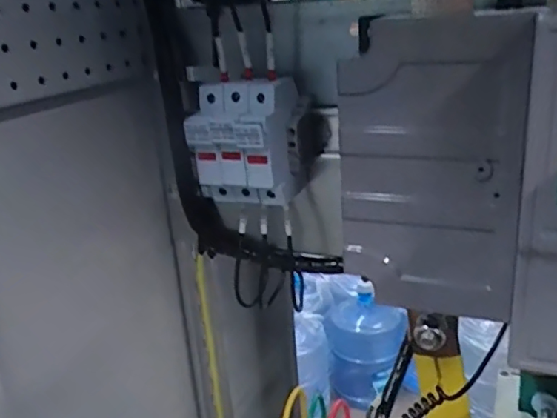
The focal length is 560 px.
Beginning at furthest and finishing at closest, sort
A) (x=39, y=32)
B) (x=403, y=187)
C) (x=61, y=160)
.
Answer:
(x=61, y=160) → (x=39, y=32) → (x=403, y=187)

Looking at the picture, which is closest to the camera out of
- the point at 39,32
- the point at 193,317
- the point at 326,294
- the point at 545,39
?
the point at 545,39

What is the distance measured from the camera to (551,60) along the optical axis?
0.698ft

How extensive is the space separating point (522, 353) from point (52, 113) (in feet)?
0.99

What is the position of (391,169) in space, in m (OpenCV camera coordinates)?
(0.060, -0.021, 0.298)

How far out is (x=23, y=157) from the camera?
0.36 meters

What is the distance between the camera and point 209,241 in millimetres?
447

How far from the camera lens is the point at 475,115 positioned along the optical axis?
0.902 ft

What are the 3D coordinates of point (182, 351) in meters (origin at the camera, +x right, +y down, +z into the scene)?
(-0.087, 0.130, 0.514)

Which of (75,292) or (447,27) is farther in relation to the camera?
(75,292)

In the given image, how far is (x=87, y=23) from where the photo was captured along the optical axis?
36.7 cm

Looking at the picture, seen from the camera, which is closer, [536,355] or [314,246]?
[536,355]

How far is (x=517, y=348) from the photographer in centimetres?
26.4

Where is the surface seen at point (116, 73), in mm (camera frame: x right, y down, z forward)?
(-114, -95, 398)

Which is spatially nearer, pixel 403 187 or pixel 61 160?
pixel 403 187

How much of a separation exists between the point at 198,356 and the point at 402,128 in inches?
12.68

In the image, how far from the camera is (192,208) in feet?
1.43

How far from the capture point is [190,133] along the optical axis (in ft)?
1.12

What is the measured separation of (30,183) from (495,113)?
301 mm

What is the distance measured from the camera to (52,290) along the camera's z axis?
0.45 meters

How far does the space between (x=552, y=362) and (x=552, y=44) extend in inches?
5.59

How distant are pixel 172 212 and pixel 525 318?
296mm

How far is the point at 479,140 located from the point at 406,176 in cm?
4.1
